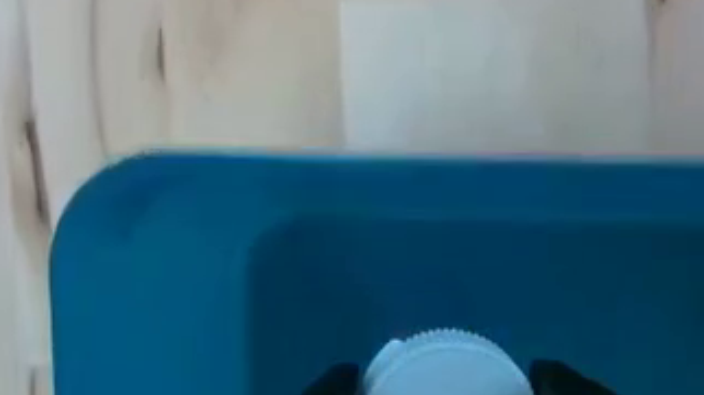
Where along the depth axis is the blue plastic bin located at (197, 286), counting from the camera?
Close to 14.4 centimetres.

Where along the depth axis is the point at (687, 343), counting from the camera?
Close to 15.9 centimetres.

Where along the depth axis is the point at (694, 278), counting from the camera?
Close to 15.9 centimetres.

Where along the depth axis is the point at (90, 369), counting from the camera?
Close to 11.7 centimetres.

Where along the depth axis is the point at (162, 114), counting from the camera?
Close to 18.1 centimetres.

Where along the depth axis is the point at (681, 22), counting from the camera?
Close to 16.2 centimetres.

